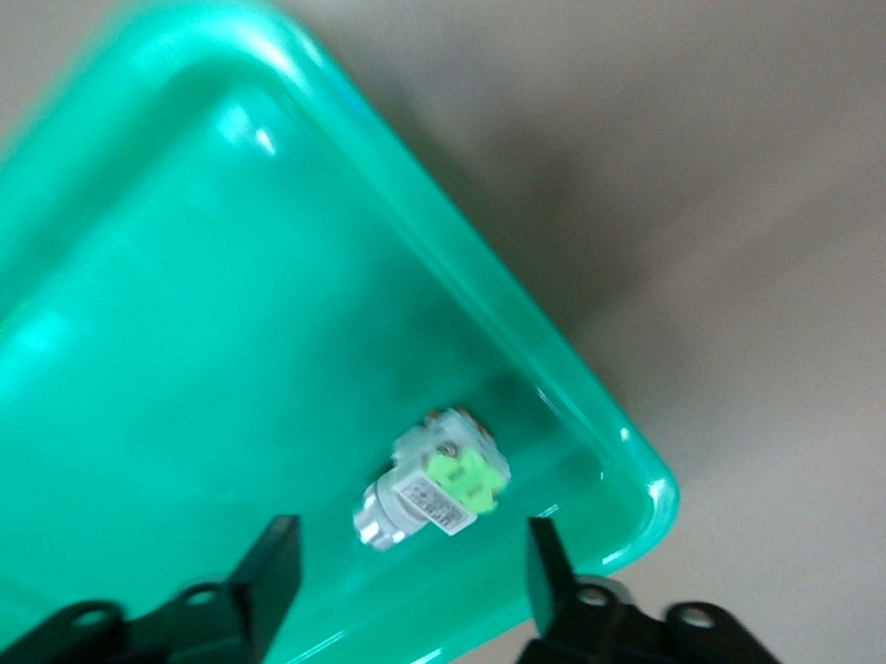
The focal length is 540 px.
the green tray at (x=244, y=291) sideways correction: 6.7 centimeters left
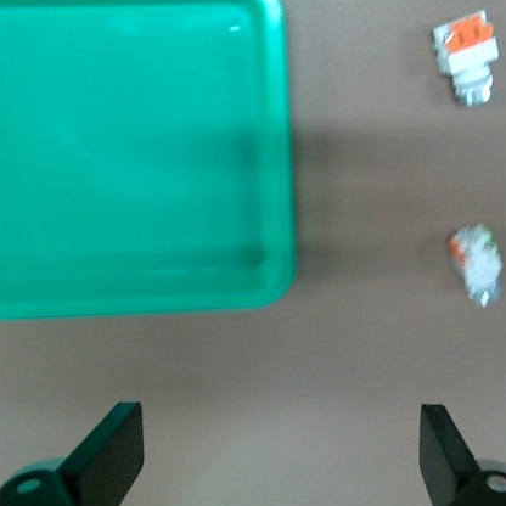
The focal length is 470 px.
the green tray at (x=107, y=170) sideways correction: 15.8 centimeters left
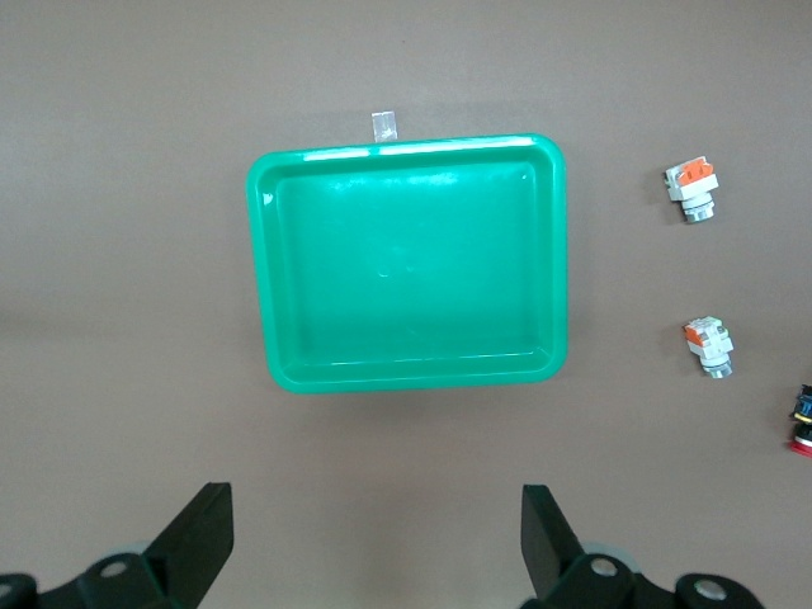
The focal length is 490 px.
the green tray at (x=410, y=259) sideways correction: 1.0 centimeters right
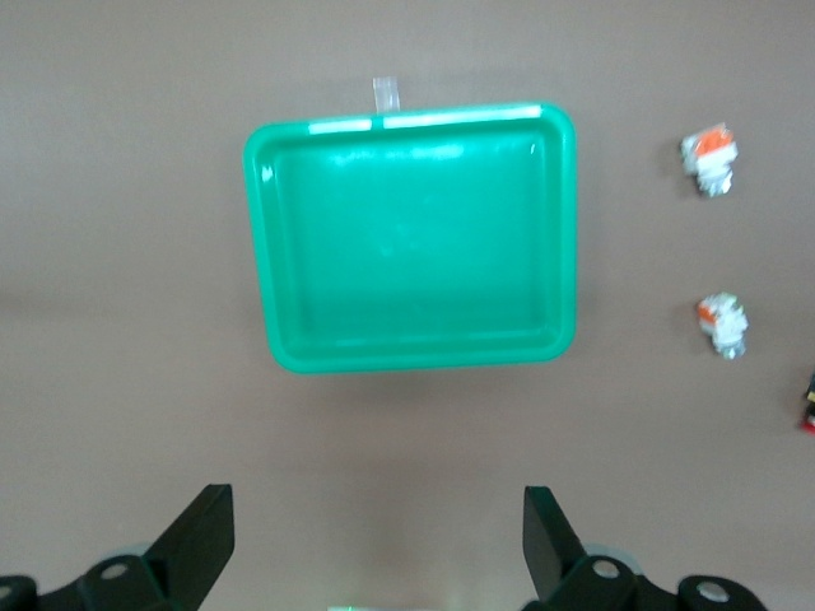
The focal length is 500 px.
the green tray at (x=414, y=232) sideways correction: 1.3 centimeters right
